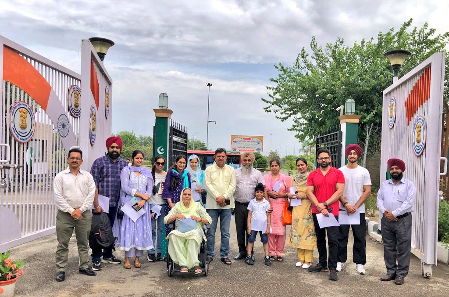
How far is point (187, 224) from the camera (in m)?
5.129
